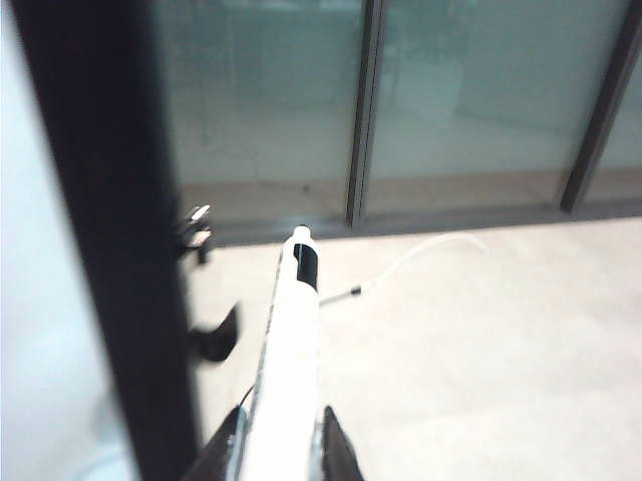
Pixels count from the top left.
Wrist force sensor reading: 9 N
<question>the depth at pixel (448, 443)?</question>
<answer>Along the camera's viewing axis, pixel (448, 443) is 114.5 centimeters out.</answer>
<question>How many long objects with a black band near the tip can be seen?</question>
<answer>There is one long object with a black band near its tip.</answer>
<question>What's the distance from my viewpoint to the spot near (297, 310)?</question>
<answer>The photo places the spot near (297, 310) at a depth of 12.5 centimeters.</answer>
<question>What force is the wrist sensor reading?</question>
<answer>The wrist force sensor is reading 9 N.</answer>
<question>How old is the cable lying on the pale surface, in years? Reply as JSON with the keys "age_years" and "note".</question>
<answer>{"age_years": null, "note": "The cable's age can't be told from the photo."}</answer>
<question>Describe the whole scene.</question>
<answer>A long white object with a black band near its tip points away from the camera, over a pale, brightly lit surface. Behind it are glass panels in dark frames, and a thin cable lies on the surface. A blurry dark bar runs down the left side of the view.</answer>
